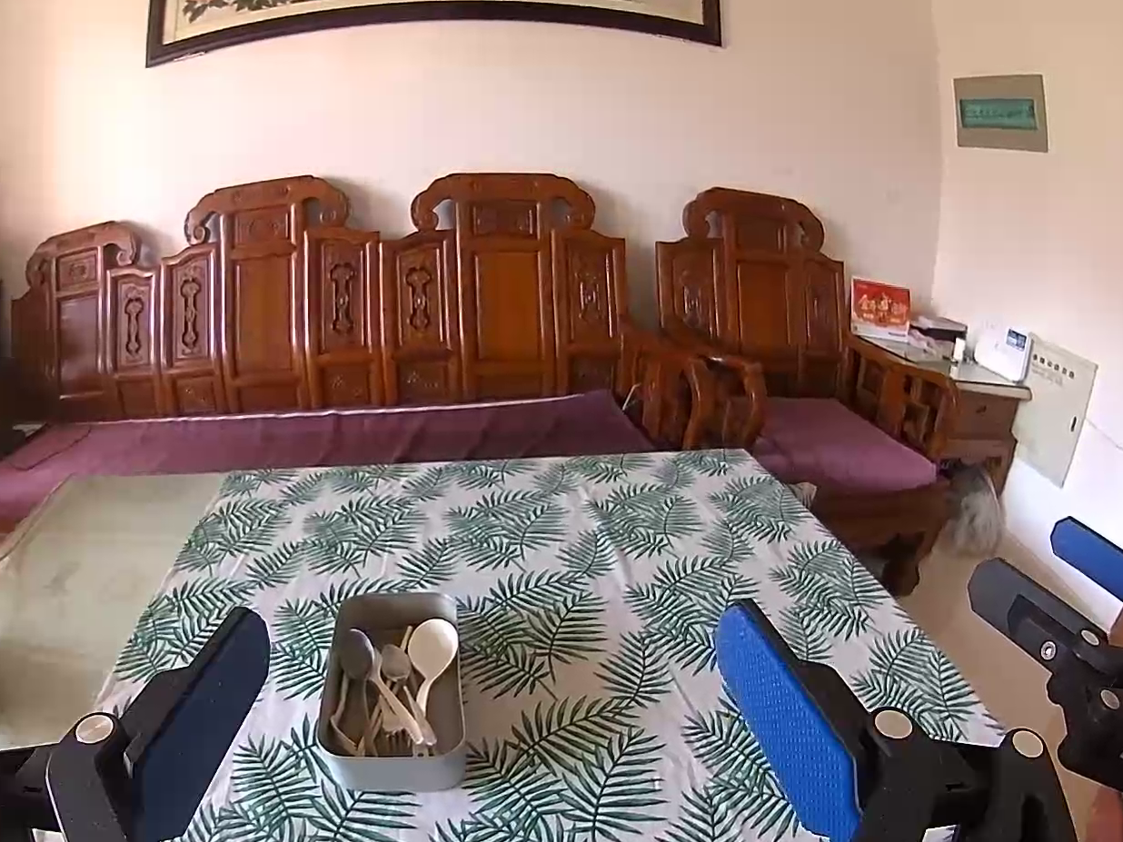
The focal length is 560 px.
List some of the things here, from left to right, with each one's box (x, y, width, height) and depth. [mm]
- gray plastic tray: [317, 593, 149, 199], 568 mm
- white spoon: [339, 629, 84, 114], 499 mm
- white spoon: [408, 618, 51, 95], 539 mm
- carved wooden sofa: [657, 188, 300, 407], 1554 mm
- purple seat cushion: [753, 398, 184, 94], 1242 mm

